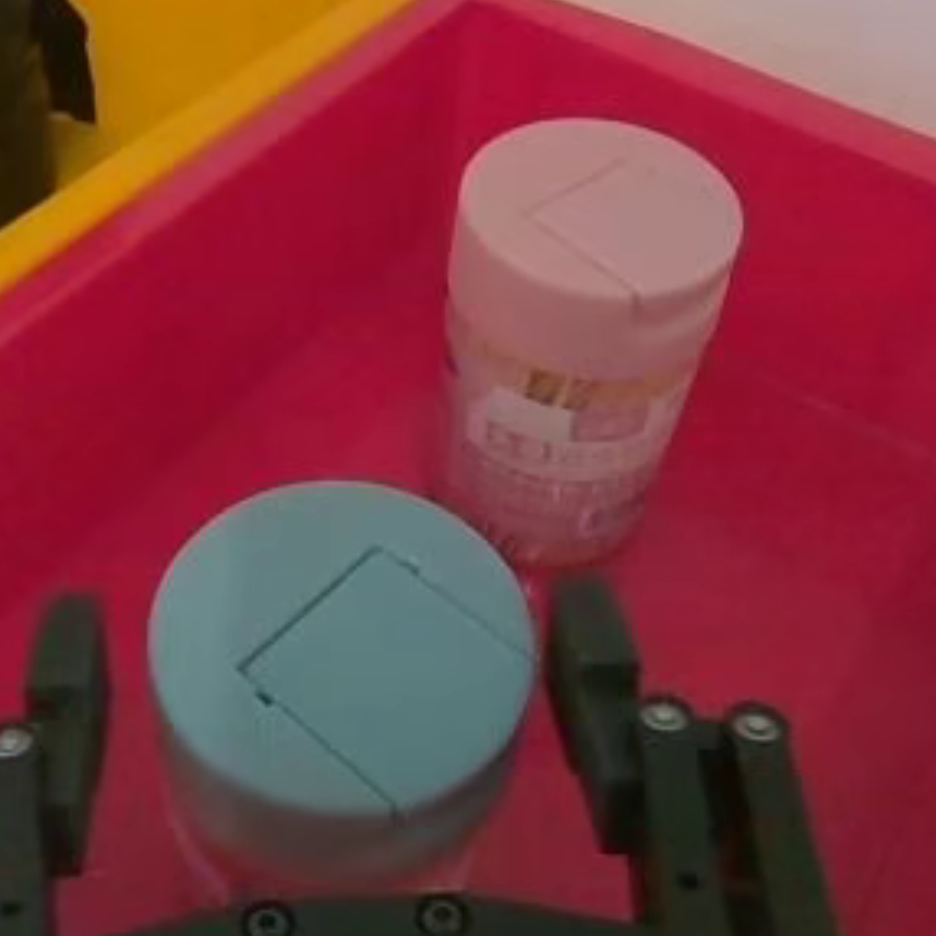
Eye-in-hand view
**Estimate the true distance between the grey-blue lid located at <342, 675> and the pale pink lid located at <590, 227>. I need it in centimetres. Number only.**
9.7

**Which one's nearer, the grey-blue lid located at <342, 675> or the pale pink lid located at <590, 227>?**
grey-blue lid

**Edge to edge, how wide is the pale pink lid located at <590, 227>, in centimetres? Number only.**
4.5

